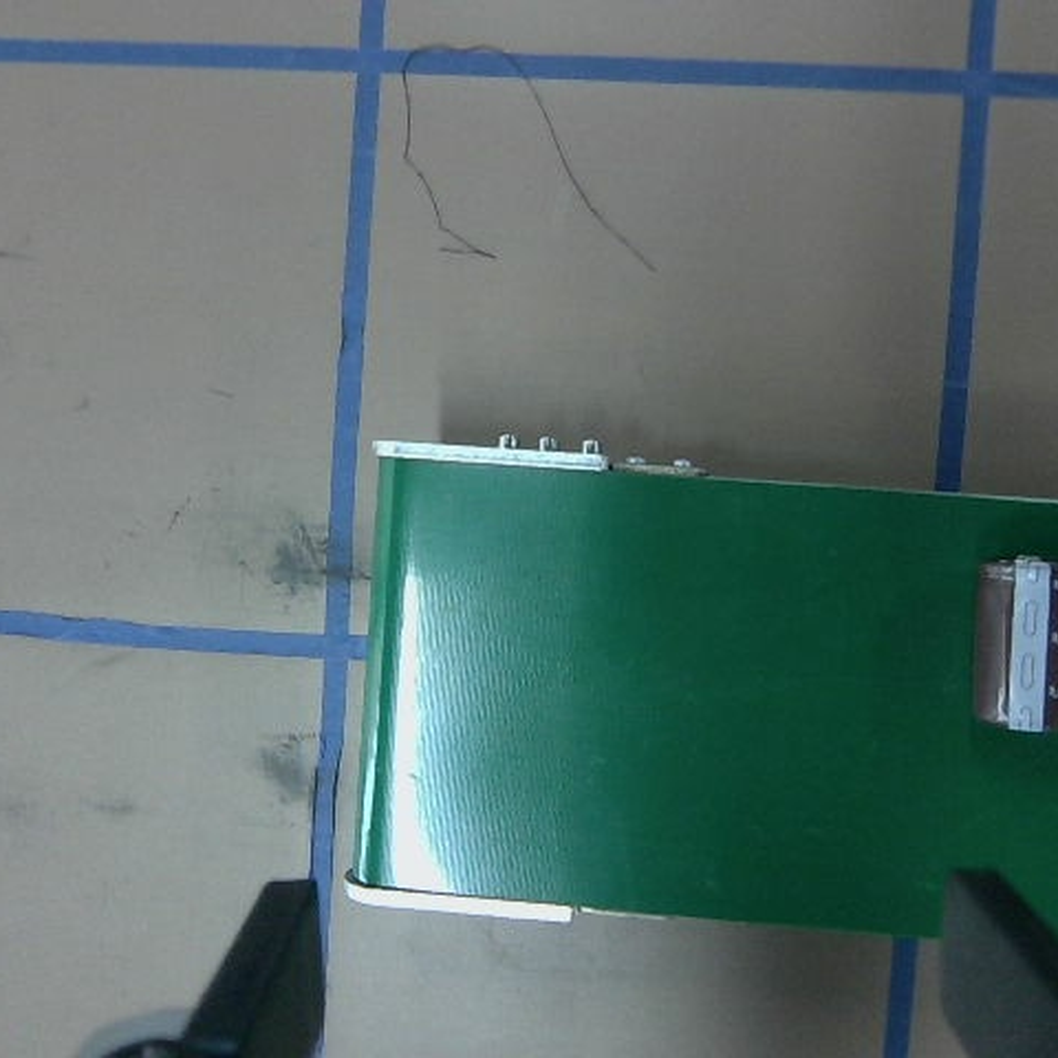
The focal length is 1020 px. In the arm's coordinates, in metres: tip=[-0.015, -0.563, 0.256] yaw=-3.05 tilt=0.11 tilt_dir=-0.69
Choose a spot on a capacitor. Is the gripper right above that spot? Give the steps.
Capacitor: at (1030, 596)
Where the gripper would land: (625, 684)
Offset right in the image ~ 0.130 m
Offset up in the image ~ 0.030 m
Image right, in the arm's axes = (cos(yaw), sin(yaw)) = (cos(-3.05), sin(-3.05)) = (-0.996, -0.091)
Image up, in the arm's axes = (-sin(yaw), cos(yaw)) = (0.091, -0.996)
Move = offset right * image right + offset up * image up = 0.130 * (-0.996, -0.091) + 0.030 * (0.091, -0.996) = (-0.127, -0.042) m
Goal = tip + move = (-0.015, -0.563) + (-0.127, -0.042) = (-0.142, -0.605) m
Length of the move = sqrt((-0.127)**2 + (-0.042)**2) = 0.134 m
Lined up (within 0.02 m)? 0.134 >= 0.02, so no
